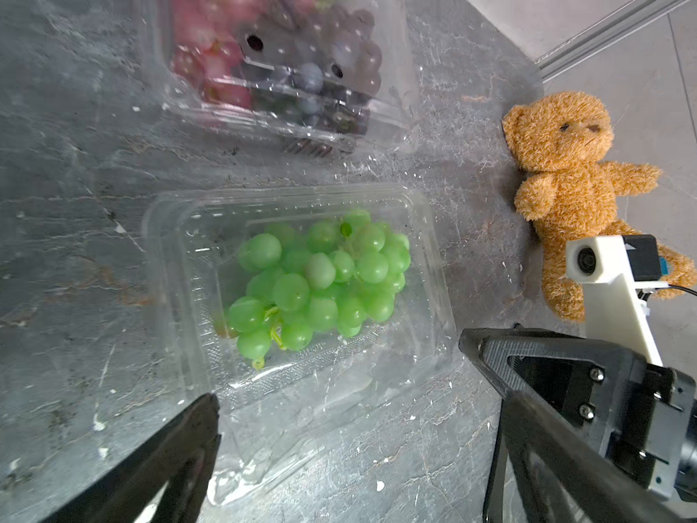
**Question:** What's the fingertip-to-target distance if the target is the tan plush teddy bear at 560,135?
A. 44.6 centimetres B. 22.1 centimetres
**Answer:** A

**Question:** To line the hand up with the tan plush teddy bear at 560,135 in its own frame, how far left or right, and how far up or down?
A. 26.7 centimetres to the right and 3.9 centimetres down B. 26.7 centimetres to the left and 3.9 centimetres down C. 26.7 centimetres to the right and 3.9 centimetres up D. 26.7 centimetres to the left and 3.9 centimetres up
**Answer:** C

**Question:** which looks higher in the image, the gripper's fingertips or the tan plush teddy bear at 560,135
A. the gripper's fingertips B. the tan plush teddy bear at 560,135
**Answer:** B

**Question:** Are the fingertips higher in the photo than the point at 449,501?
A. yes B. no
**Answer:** A

